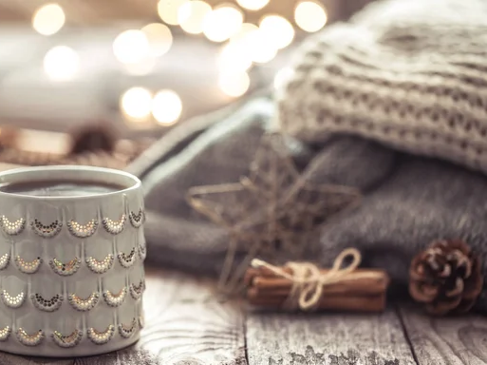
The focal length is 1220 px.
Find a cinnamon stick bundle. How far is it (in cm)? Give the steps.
Pixel: (331, 295)
Endpoints: (244, 283), (384, 293)
Size in the image = sqrt((384 - 244)^2 + (293 - 283)^2) = 140 px
Actual size: about 8.6 cm
Distance from the camera = focal length * actual size / size in the image = 1220 * 8.6 / 140 = 74.9 cm
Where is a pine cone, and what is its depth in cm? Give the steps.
Pixel: (446, 278)
Endpoints: (436, 315), (457, 240)
Size in the image = sqrt((457 - 436)^2 + (315 - 240)^2) = 78 px
Actual size: about 4.6 cm
Distance from the camera = focal length * actual size / size in the image = 1220 * 4.6 / 78 = 71.9 cm
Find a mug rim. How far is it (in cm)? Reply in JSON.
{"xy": [59, 169], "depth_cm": 70.7}
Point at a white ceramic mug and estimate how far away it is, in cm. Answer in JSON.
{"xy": [53, 263], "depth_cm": 65.6}
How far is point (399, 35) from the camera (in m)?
0.827
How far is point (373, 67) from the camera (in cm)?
79.0
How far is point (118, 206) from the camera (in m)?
0.666
